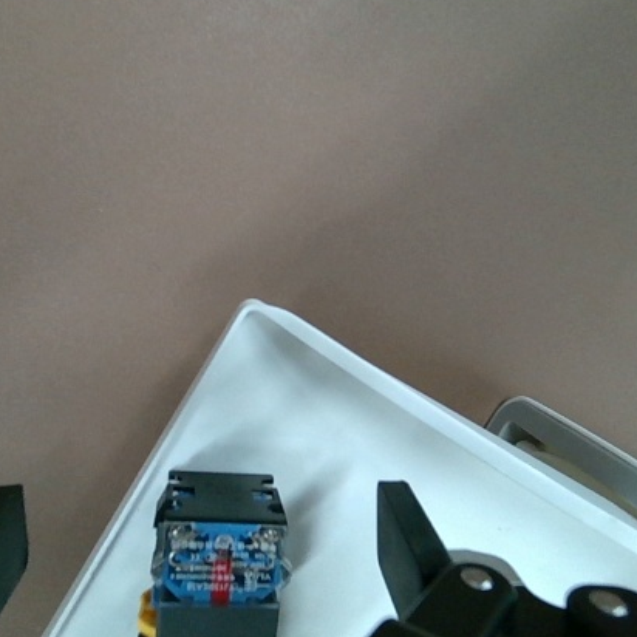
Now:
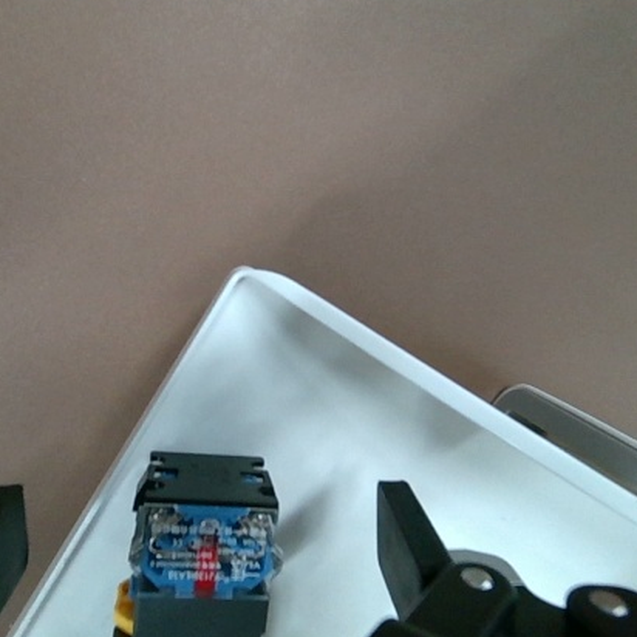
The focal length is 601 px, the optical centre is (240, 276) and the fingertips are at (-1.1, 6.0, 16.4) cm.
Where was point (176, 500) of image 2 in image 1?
[193, 518]
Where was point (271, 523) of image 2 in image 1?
[280, 538]
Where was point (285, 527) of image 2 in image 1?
[293, 540]
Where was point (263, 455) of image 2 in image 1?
[272, 472]
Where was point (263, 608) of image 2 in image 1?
[274, 615]
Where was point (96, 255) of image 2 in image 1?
[114, 281]
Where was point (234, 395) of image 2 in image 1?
[244, 415]
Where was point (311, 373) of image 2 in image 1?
[316, 397]
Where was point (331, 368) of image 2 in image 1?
[334, 394]
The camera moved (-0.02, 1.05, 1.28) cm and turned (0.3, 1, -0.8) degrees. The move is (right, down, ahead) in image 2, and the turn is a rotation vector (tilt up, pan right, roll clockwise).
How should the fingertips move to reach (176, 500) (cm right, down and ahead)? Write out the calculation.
Same point in image 1: (193, 518)
Lens distortion: small
Corrected for the turn = (193, 518) rotated by (-0.3, -1, 0.8) degrees = (179, 521)
Disparity in y = 521 - 500 = 21 px
Pixels from centre = 521 - 276 = 245 px
Depth = (focal length × move down - pixels from centre × move ahead) / disparity = (601 × 1.05 - 245 × 1.28) / 21 = (631.05 - 313.6) / 21 = 317.45 / 21 = 15.1 cm
Right of the camera = (x - centre x) × depth / focal length = (176 - 240) × 15.1 / 601 = -1.6 cm
Down from the camera = (y - centre y) × depth / focal length = (500 - 276) × 15.1 / 601 = 5.6 cm
Offset = (right, down, depth) - fingertips = (-1.6, 5.6, 15.1) - (-1.1, 6.0, 16.4) = (-0.5, -0.4, -1.3) cm
Between the fingers? yes
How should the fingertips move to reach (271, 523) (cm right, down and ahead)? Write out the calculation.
Same point in image 1: (280, 538)
Lens distortion: small
Corrected for the turn = (280, 538) rotated by (-0.3, -1, 0.8) degrees = (266, 542)
Disparity in y = 542 - 523 = 19 px
Pixels from centre = 542 - 276 = 266 px
Depth = (focal length × move down - pixels from centre × move ahead) / disparity = (601 × 1.05 - 266 × 1.28) / 19 = (631.05 - 340.48) / 19 = 290.57 / 19 = 15.3 cm
Right of the camera = (x - centre x) × depth / focal length = (271 - 240) × 15.3 / 601 = 0.8 cm
Down from the camera = (y - centre y) × depth / focal length = (523 - 276) × 15.3 / 601 = 6.3 cm
Offset = (right, down, depth) - fingertips = (0.8, 6.3, 15.3) - (-1.1, 6.0, 16.4) = (1.9, 0.3, -1.1) cm
Between the fingers? yes
